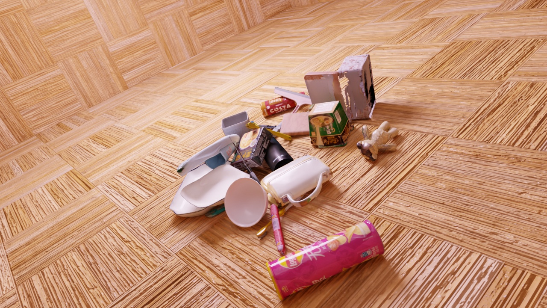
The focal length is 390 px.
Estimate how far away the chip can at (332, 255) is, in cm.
72.7
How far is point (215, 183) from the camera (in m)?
1.027
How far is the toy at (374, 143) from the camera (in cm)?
105.1
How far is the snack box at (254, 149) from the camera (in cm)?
115.5
